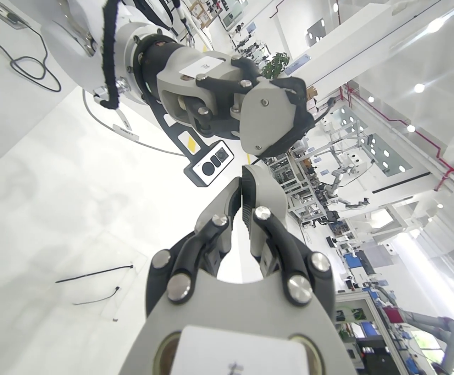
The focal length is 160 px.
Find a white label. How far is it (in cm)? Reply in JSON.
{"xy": [205, 351], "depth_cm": 4.2}
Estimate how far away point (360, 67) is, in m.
4.639
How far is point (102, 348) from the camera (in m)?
0.231
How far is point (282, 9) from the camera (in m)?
5.663
